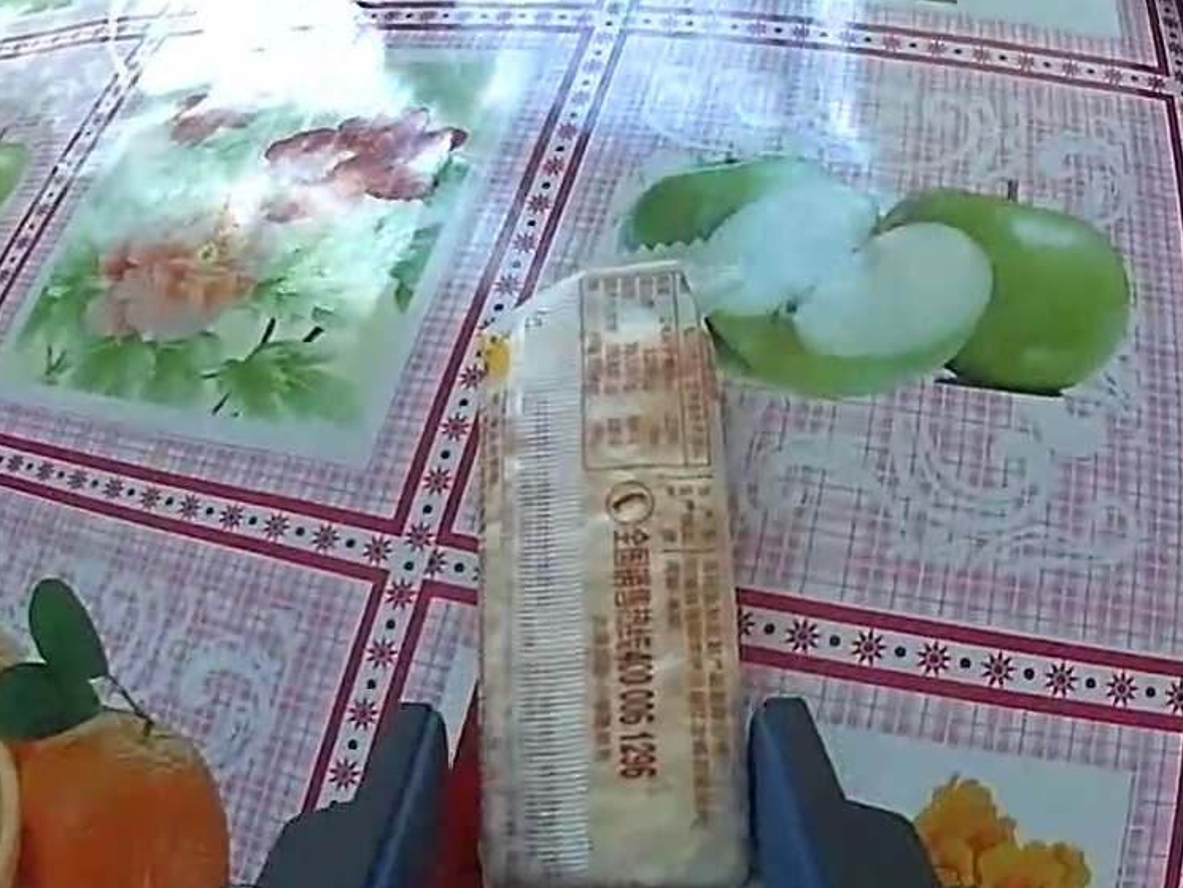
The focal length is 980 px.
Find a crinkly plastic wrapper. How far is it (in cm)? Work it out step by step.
Location: (609, 599)
Opposite edges: (481, 607), (737, 599)
Size in the image = √((737 − 481)² + (607 − 599)²) = 256 px
True size ≈ 3.2 cm
Distance = focal length × true size / size in the image = 980 × 3.2 / 256 = 12.2 cm
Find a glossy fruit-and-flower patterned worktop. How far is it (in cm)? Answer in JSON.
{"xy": [220, 268], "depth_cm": 17.8}
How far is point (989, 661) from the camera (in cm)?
12.5
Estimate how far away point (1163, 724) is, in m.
0.12
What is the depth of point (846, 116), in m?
0.17
